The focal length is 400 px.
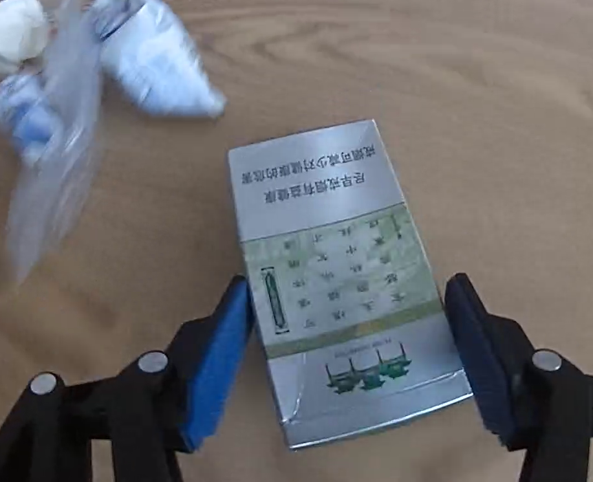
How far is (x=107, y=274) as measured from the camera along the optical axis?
165 millimetres

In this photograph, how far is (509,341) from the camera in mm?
81

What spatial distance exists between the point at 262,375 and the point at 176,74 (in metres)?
0.136

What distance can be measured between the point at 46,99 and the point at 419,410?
7.79 inches

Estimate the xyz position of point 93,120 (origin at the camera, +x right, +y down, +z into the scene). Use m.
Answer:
(-0.092, -0.050, 0.155)

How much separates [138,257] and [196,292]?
3.4cm

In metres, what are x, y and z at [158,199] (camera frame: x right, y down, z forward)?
(-0.064, -0.018, 0.176)

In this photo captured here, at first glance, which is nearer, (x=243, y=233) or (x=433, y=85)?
(x=243, y=233)

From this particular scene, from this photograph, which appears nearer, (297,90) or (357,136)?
(357,136)

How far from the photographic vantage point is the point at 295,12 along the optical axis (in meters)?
0.215

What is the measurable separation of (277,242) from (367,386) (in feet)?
0.171

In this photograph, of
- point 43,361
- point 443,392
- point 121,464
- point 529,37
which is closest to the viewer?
point 121,464

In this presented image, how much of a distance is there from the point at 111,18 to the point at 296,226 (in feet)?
0.482

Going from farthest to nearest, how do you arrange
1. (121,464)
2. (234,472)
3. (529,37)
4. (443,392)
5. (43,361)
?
1. (529,37)
2. (43,361)
3. (234,472)
4. (443,392)
5. (121,464)

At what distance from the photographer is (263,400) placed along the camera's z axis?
134 millimetres

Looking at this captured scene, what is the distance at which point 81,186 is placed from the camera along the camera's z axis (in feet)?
0.619

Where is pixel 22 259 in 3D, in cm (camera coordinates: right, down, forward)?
(-14.9, 1.5, 17.8)

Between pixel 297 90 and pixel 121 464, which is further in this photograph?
pixel 297 90

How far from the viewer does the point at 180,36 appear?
0.553ft

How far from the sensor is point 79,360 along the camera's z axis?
0.151 m

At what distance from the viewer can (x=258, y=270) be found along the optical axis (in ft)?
0.401

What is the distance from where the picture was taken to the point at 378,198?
129 mm

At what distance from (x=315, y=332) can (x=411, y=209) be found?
69 mm
